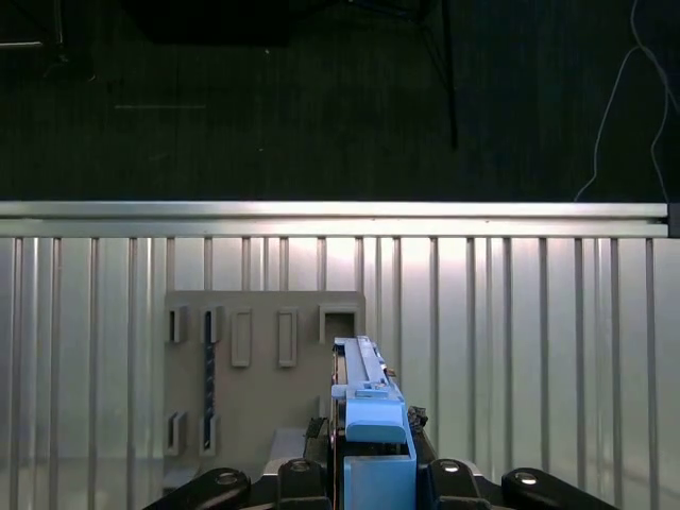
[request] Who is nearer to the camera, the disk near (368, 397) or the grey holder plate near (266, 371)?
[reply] the disk
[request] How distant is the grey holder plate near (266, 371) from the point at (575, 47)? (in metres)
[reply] about 1.438 metres
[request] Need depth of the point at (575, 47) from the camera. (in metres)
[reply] about 1.311 metres
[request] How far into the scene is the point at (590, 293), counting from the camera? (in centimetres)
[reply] about 45.3 centimetres
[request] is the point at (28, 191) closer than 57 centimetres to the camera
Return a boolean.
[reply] false
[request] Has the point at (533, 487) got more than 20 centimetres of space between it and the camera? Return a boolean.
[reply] false
